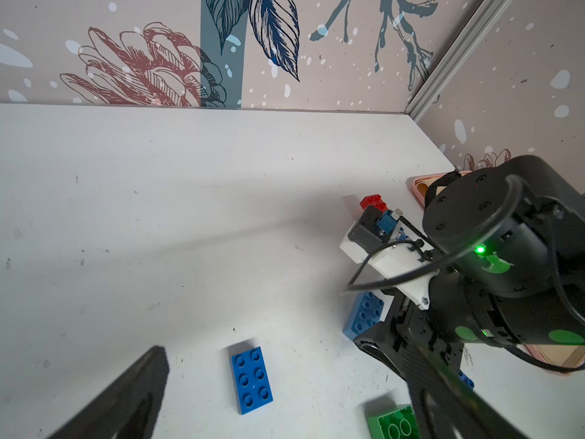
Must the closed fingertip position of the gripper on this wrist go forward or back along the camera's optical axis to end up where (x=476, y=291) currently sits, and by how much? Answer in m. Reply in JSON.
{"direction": "forward", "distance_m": 0.105}

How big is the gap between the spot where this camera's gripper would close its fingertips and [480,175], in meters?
0.173

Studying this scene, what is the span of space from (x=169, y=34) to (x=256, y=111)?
0.192m

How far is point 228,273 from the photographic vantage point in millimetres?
316

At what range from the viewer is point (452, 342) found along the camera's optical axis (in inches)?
8.88

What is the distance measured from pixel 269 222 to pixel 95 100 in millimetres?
373

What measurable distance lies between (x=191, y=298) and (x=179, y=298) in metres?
0.013

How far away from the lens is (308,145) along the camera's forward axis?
52.0cm

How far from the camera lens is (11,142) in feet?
1.018

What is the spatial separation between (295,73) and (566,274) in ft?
1.841

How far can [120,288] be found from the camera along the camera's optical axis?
0.871ft

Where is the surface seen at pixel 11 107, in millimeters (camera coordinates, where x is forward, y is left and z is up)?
(338, 409, 153)

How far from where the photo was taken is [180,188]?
14.16 inches

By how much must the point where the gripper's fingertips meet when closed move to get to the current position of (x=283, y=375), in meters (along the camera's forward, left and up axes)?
(0.179, 0.007, -0.113)

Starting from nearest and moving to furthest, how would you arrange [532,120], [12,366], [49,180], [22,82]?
[12,366] < [49,180] < [22,82] < [532,120]

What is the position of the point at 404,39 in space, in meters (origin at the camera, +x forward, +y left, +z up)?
(0.630, -0.283, 0.428)

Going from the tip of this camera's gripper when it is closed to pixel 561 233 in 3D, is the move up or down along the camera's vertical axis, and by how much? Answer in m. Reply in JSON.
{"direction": "up", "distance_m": 0.042}

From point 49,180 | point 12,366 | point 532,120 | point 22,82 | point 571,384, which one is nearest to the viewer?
point 12,366

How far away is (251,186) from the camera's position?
40.8 centimetres

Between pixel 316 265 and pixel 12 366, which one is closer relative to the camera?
pixel 12 366

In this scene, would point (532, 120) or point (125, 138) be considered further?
point (532, 120)

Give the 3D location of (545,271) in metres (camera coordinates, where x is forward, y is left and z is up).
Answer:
(0.145, -0.142, -0.027)

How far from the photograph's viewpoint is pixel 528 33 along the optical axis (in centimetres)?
56.9

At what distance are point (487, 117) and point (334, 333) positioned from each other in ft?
2.252

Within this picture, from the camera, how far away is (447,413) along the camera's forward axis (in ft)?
0.245

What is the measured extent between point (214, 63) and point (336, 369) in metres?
0.524

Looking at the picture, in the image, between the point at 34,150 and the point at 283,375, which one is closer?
the point at 283,375
